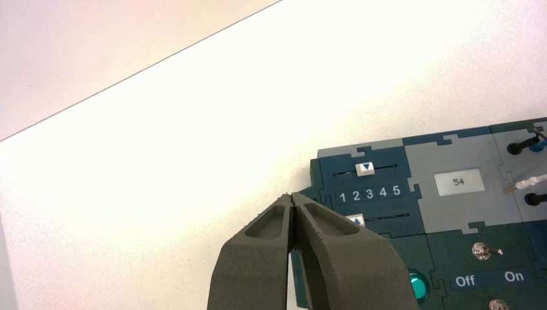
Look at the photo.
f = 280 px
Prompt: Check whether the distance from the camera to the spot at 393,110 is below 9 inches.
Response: No.

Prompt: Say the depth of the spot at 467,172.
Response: Around 12.2 inches.

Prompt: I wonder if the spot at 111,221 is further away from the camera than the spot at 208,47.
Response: No.

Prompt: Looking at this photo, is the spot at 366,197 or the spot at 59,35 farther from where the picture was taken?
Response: The spot at 59,35.

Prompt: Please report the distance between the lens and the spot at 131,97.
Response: Around 19.4 inches.

